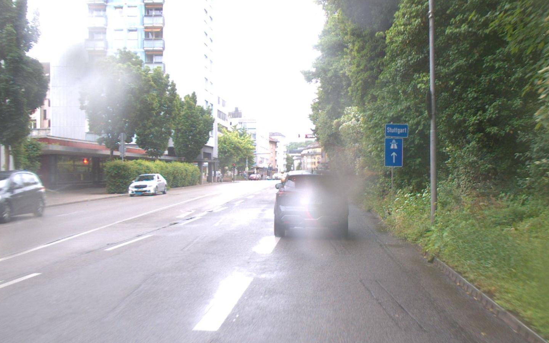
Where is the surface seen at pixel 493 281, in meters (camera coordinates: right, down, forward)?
(2.71, 1.30, 7.50)

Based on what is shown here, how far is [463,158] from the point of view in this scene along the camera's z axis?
13.2 metres

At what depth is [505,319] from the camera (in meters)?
6.65

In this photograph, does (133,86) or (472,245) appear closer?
(472,245)

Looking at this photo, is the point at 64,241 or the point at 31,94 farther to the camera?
the point at 31,94

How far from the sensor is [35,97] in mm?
28657

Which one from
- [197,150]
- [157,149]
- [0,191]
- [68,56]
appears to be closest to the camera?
[0,191]

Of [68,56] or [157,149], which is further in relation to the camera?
[68,56]

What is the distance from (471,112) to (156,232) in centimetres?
810

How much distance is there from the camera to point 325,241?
45.6ft

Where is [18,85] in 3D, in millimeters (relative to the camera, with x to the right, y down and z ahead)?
(-10830, -3480, 26656)

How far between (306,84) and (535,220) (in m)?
30.9

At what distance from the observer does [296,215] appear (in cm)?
1402

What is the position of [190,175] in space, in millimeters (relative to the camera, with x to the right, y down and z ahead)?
(-8978, 383, 66208)

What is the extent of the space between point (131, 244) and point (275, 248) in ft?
10.1

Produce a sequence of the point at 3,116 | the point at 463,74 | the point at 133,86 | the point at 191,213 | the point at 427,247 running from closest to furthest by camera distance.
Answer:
the point at 427,247
the point at 463,74
the point at 191,213
the point at 3,116
the point at 133,86

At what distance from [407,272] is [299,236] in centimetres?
487

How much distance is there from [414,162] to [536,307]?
571 inches

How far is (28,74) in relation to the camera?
2676cm

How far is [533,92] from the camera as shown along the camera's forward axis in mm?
12258

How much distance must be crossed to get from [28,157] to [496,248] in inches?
1352

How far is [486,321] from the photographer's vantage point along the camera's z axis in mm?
6441

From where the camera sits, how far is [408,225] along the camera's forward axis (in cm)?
1527
